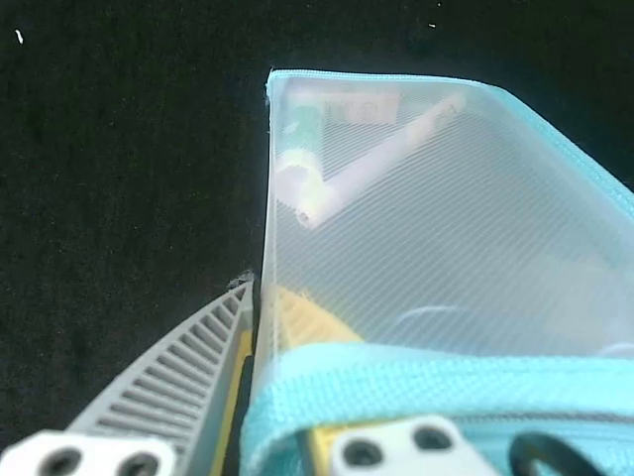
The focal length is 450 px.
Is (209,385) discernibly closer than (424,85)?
Yes

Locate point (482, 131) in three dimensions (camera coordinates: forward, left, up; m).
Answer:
(0.258, -0.101, 0.057)

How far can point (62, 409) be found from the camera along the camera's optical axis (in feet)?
0.88

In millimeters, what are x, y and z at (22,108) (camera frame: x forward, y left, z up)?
(250, 157, 68)

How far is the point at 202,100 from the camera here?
25.5 centimetres

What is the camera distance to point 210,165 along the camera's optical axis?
10.21 inches

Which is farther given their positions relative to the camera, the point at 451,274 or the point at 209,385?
the point at 451,274

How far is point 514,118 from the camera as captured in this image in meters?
0.26

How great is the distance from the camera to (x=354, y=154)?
0.25 m

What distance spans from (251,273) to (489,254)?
0.13m

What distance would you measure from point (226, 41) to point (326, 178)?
95 mm

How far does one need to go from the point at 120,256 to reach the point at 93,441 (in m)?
0.20

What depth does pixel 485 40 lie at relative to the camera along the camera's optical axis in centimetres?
26.1

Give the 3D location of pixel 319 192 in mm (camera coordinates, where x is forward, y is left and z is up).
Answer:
(240, -7, 21)

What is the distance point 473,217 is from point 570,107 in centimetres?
10.1

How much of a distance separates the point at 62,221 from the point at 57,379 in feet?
0.30

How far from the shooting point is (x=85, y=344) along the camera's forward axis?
0.866 ft

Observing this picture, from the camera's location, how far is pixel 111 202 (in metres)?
0.26

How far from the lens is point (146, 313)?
26.4cm

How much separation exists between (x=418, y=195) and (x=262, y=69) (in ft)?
0.37

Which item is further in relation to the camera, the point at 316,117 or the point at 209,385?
the point at 316,117
